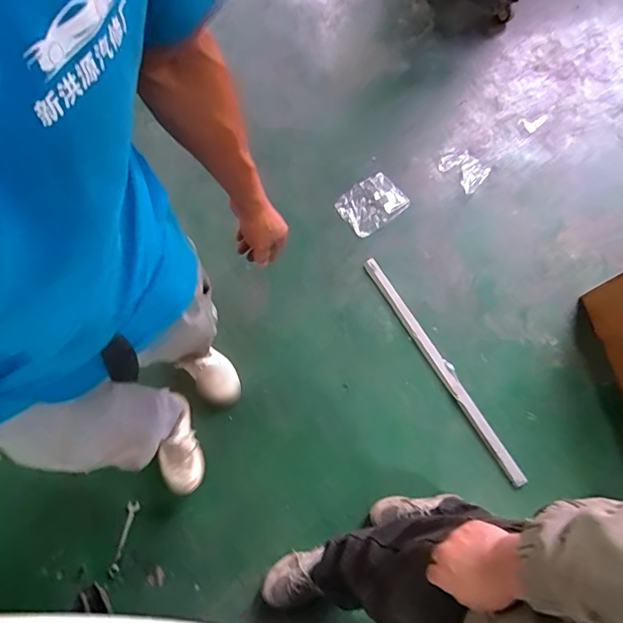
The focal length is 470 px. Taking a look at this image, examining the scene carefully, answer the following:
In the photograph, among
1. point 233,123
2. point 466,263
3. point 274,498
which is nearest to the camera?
point 233,123

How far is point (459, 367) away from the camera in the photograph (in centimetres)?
139.2

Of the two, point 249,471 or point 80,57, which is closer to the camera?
point 80,57

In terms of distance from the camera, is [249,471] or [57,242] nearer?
[57,242]

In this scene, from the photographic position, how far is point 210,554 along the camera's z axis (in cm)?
125.8

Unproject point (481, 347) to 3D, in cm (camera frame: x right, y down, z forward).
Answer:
(51.2, 10.9, 141.6)

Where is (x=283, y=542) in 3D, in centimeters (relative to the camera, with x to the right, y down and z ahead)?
(-7.5, 62.0, 126.3)

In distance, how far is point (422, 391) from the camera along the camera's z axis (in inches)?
54.68

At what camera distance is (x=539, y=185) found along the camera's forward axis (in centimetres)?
169.5

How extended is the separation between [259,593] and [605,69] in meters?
2.066

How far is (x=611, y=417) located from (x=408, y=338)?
2.065 feet

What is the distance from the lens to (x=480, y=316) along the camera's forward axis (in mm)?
1446

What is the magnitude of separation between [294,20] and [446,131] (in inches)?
26.88

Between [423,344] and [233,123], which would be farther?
[423,344]

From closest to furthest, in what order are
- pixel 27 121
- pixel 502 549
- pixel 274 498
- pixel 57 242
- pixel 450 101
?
pixel 27 121 < pixel 57 242 < pixel 502 549 < pixel 274 498 < pixel 450 101

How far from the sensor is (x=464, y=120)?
5.283ft

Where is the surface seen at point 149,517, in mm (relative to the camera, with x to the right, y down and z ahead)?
(-439, 558, 1269)

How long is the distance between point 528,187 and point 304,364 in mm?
1024

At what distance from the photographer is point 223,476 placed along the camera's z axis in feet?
4.342

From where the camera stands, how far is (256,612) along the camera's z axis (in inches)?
47.37

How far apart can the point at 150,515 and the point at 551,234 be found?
4.863 feet

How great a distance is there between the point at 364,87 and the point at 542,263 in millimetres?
883

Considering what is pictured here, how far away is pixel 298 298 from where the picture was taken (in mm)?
1456
